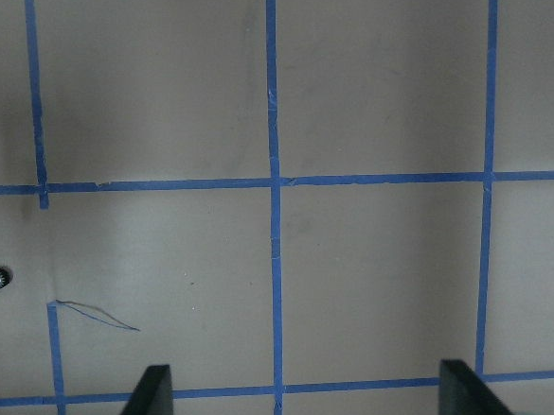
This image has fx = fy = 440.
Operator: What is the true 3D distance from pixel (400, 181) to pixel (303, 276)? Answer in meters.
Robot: 0.151 meters
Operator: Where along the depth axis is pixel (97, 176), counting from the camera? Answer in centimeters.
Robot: 46.2 centimeters
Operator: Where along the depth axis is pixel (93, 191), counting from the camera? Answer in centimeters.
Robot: 46.3 centimeters
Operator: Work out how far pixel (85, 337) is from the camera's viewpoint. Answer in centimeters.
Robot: 48.3 centimeters
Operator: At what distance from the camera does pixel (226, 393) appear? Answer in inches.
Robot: 19.8 inches
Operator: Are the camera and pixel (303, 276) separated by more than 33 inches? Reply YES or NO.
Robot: NO
